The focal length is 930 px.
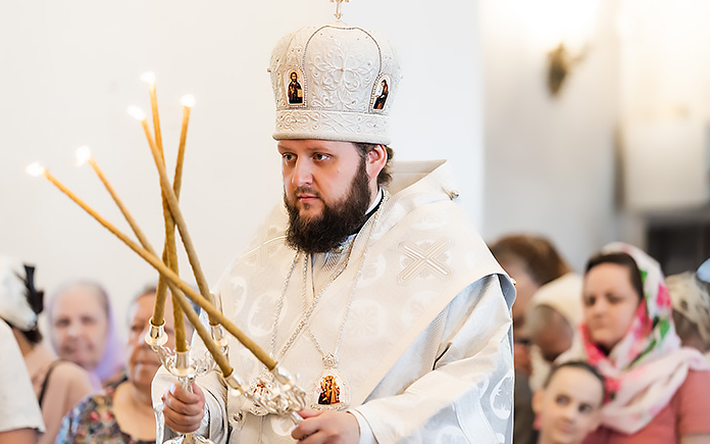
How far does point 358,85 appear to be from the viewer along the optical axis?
9.79 ft

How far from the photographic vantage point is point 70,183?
5261 millimetres

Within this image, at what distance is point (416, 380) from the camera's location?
2.78 meters

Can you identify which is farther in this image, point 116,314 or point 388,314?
point 116,314

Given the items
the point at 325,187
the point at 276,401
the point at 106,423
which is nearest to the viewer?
the point at 276,401

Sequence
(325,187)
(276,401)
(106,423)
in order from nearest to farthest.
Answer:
1. (276,401)
2. (325,187)
3. (106,423)

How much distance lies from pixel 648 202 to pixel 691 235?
317mm

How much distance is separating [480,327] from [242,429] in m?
0.81

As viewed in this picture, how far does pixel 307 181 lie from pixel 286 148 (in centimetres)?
16

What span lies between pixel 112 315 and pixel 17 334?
20.3 inches

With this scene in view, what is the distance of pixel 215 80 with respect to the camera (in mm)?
5139

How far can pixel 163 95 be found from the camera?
17.0ft

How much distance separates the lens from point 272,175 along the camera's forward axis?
5.04m

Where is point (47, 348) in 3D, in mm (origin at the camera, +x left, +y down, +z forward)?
(1722, 708, 5193)

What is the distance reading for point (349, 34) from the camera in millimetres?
3018

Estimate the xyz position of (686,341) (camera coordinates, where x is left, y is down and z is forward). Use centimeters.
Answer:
(-156, 56, 444)

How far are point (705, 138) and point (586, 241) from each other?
79 centimetres

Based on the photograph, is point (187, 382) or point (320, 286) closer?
point (187, 382)

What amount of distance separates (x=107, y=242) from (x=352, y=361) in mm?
2897

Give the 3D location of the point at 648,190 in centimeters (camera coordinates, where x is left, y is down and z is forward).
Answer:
(-148, -16, 472)

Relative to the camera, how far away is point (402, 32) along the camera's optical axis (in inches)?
191

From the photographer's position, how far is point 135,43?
17.1ft

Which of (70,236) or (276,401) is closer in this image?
(276,401)
